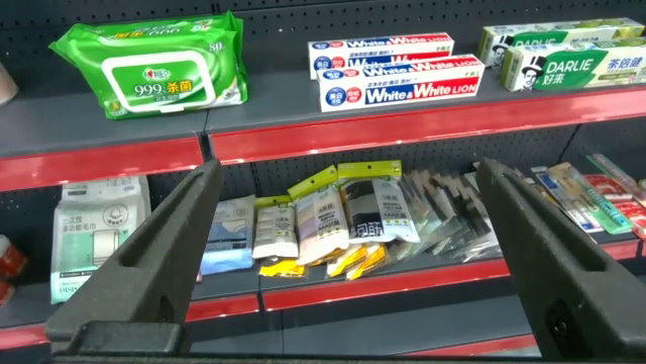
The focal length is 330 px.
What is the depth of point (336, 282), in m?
0.70
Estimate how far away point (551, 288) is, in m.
0.08
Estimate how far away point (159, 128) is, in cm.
42.5
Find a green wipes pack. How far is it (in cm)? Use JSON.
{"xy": [151, 66], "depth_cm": 38.9}
